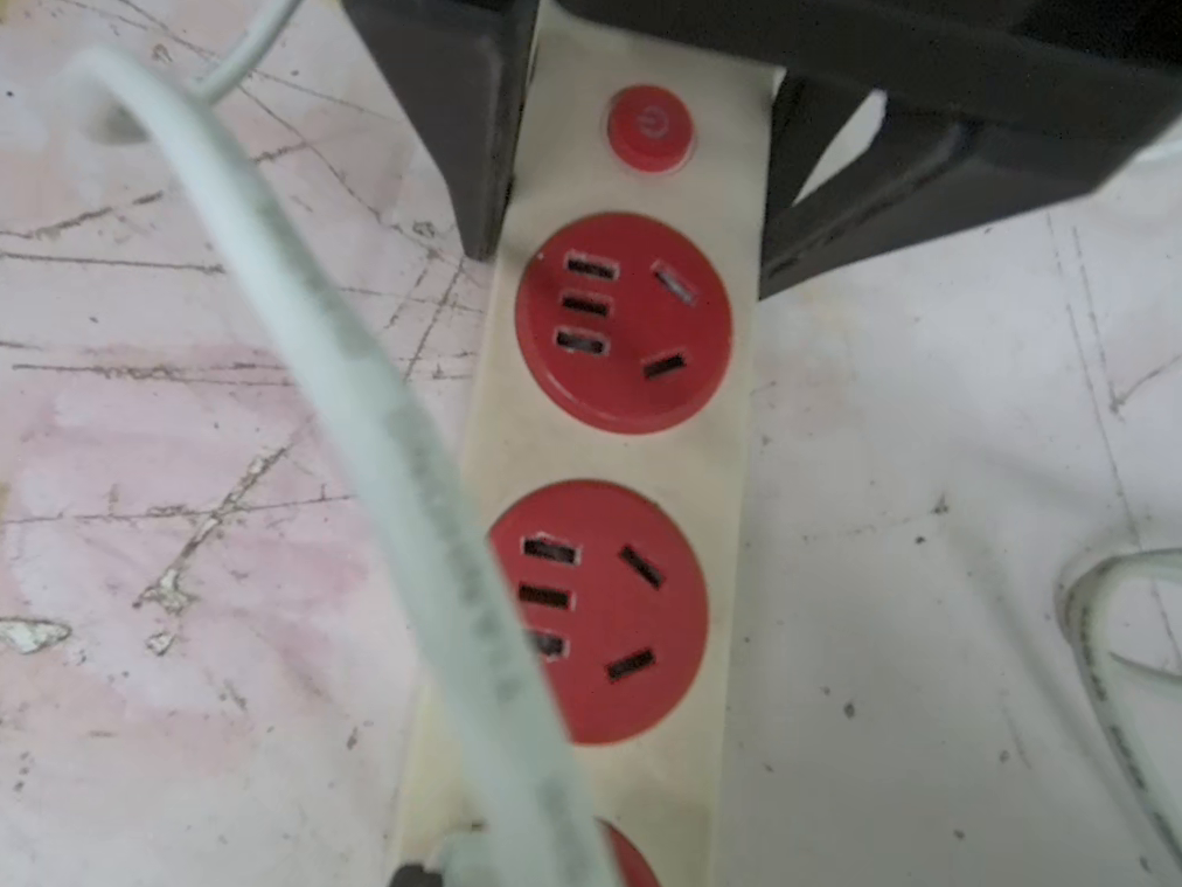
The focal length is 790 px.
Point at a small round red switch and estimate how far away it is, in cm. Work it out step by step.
Location: (652, 126)
Edge pixels: (649, 85), (649, 172)
Apparent span = 172 - 85 = 87 px
Physical span ≈ 1.6 cm
Distance = focal length × physical span / apparent span = 790 × 1.6 / 87 = 14.5 cm
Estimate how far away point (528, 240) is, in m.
0.132
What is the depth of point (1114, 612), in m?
0.162
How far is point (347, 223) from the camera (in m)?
0.164
